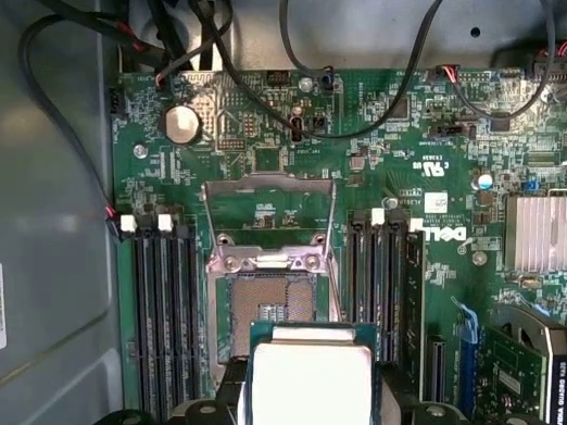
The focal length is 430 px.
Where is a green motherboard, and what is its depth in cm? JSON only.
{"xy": [451, 163], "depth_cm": 24.3}
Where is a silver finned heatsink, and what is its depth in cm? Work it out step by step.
Pixel: (549, 233)
Endpoints: (550, 197), (550, 270)
Span in pixels = 270 - 197 = 73 px
Physical span ≈ 4.1 cm
Distance = focal length × physical span / span in pixels = 430 × 4.1 / 73 = 24.2 cm
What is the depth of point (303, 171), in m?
0.244
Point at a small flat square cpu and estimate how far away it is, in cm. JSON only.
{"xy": [312, 396], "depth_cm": 13.5}
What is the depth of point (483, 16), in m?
0.248
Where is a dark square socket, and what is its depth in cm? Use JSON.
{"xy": [267, 302], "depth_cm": 24.8}
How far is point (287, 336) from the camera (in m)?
0.145
